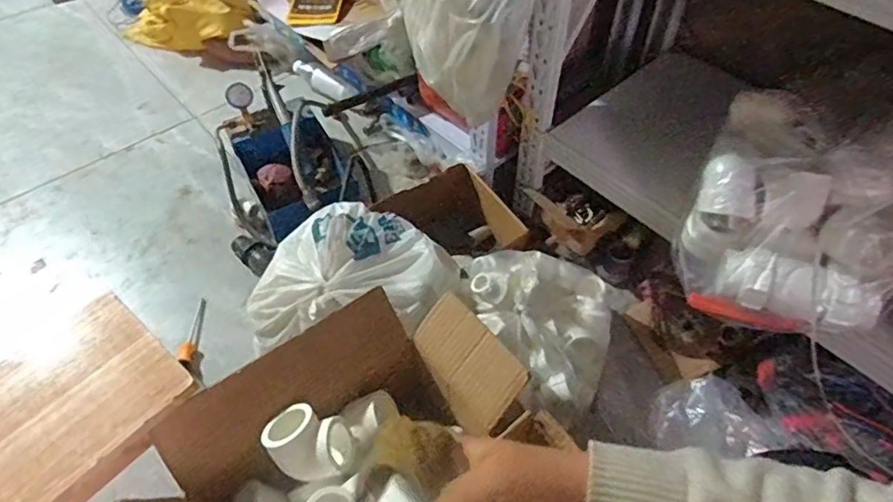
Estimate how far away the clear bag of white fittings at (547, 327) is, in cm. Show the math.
Endpoints: (463, 285), (610, 341)
Real span: about 25.0 cm
Span in the image = sqrt((610 - 463)^2 + (341 - 285)^2) = 157 px
Focal length: about 560 px
Depth = focal length * real span / span in the image = 560 * 25.0 / 157 = 89.2 cm
